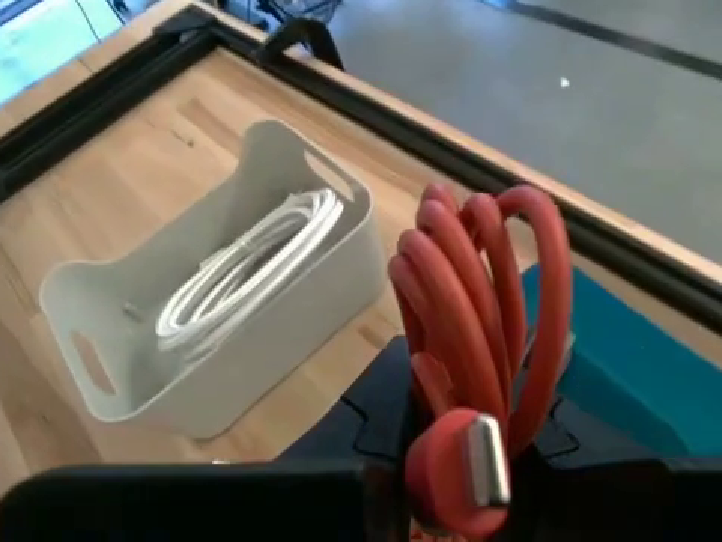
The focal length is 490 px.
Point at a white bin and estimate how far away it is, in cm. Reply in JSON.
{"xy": [104, 298], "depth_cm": 34.2}
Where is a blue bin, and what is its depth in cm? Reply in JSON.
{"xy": [638, 381], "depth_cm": 26.9}
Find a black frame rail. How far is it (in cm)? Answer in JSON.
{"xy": [194, 32], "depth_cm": 56.5}
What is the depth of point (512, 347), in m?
0.076
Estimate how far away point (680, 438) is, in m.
0.251
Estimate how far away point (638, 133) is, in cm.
149.7
